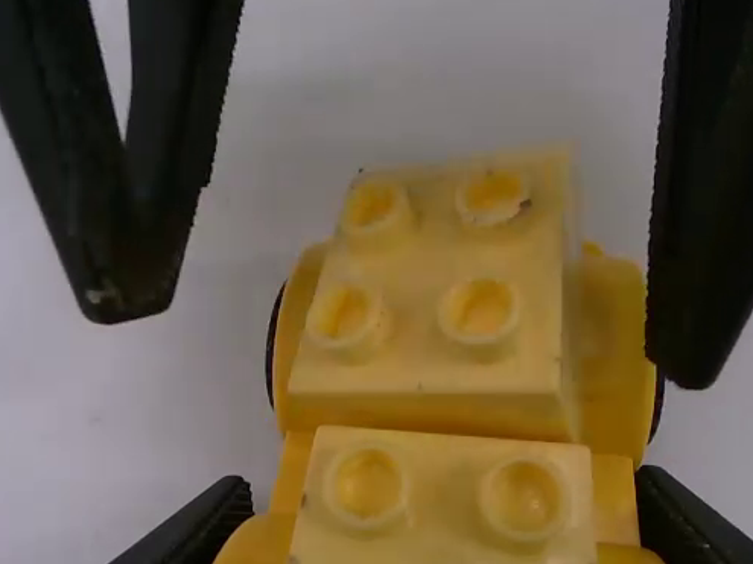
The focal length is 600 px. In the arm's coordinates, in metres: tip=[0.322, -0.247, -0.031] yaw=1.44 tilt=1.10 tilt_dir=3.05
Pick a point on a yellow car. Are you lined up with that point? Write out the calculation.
Yellow car: at (438, 529)
Going straight down, the gripper lands at: (439, 505)
Gap right in the picture ≈ 0.003 m
Gap up in the picture ≈ -0.012 m
Picture right, in the arm's axes = (cos(yaw), sin(yaw)) = (cos(1.44), sin(1.44)) = (0.130, 0.991)
Picture up, in the arm's axes = (-sin(yaw), cos(yaw)) = (-0.991, 0.130)
Move = gap right × picture right + gap up × picture up = 0.003 × (0.130, 0.991) + (-0.012) × (-0.991, 0.130) = (0.012, 0.001) m
New position = tip + move = (0.322, -0.247) + (0.012, 0.001) = (0.334, -0.246) m
Length of the move = √(0.012² + 0.001²) = 0.012 m
Lined up (within 0.02 m)? 0.012 < 0.02, so yes
